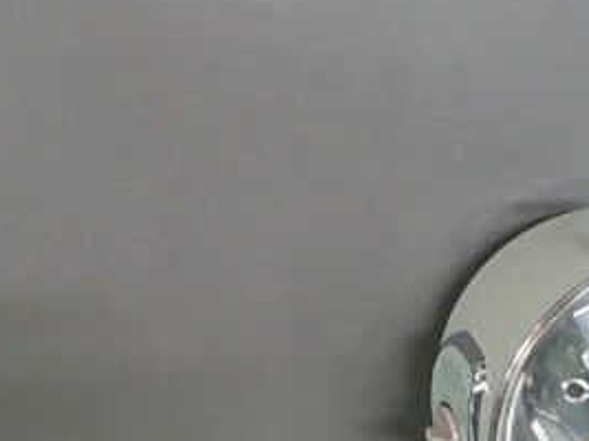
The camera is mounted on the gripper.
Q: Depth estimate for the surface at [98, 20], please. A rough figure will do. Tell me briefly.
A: 58cm, roughly.
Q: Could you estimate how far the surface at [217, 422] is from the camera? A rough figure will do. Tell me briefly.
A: Looks like 65cm.
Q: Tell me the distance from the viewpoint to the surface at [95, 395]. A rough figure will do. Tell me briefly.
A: 63cm.
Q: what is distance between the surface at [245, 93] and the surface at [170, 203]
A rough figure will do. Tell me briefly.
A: About 10cm apart.
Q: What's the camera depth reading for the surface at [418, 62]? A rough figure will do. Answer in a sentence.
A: The camera is 61cm from the surface at [418, 62].
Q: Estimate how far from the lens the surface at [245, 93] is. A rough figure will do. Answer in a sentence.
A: That's 60cm.
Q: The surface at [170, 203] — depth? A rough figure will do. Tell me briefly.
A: About 61cm from the camera.
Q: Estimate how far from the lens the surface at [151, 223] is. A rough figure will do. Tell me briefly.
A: Depth: 62cm.
